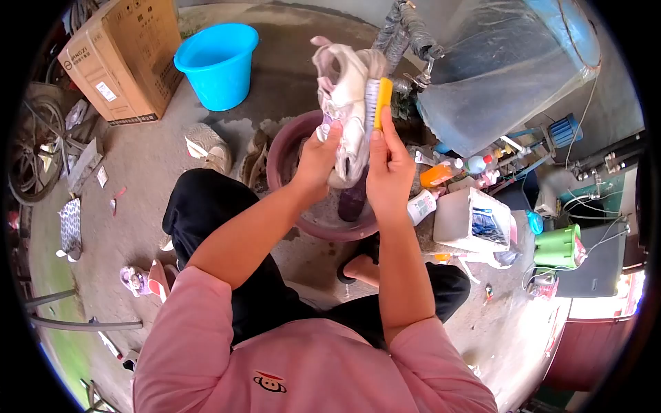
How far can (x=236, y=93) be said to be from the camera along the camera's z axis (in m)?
0.708

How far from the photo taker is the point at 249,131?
2.551ft

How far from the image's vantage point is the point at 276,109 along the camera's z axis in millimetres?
859

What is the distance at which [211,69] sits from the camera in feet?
1.783

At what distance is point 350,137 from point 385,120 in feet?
0.153

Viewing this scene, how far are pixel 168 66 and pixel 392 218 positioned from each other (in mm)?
1114

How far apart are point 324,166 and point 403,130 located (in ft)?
2.476

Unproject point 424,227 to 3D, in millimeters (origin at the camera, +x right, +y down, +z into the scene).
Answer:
(317, 94, 659)

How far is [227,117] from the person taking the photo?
31.16 inches

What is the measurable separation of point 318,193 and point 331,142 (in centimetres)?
7.1

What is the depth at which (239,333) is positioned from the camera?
0.962ft

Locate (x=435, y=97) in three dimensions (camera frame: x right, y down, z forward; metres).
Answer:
(0.336, -0.327, 0.556)

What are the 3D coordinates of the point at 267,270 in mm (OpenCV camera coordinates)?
(-124, 139, 387)

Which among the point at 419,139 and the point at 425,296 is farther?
the point at 419,139

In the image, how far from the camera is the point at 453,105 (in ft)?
1.696

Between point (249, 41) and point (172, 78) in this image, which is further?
point (172, 78)

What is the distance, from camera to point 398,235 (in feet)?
0.813

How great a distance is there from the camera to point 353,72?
0.212 m

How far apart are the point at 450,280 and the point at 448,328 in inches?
25.52

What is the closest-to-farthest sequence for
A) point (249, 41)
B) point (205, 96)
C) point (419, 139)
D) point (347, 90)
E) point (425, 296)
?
point (347, 90) < point (425, 296) < point (249, 41) < point (205, 96) < point (419, 139)

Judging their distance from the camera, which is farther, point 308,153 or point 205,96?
point 205,96

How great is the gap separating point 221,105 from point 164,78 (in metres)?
0.379

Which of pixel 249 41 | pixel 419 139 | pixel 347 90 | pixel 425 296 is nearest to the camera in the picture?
pixel 347 90
